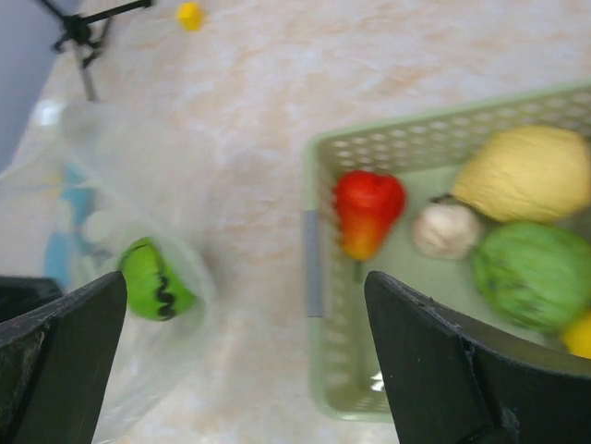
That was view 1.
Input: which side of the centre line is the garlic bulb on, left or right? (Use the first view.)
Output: right
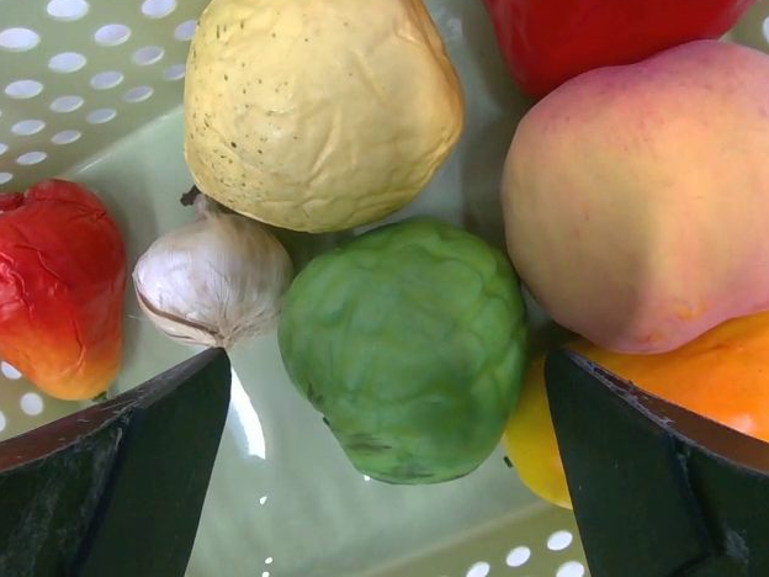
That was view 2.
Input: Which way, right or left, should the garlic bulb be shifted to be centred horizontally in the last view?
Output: right
